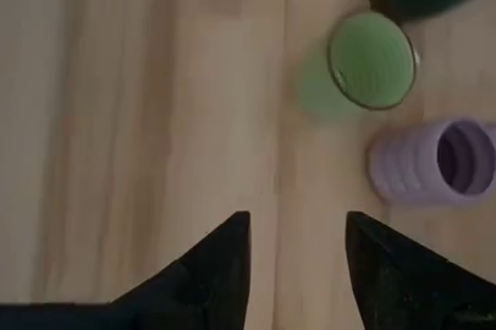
Which way should the ribbed purple mug slide to reach the nearer side edge of the photo, left or right?
Right.
If the gripper needs to reach the ribbed purple mug, does it go left or right from the camera's viewpoint?
Right.
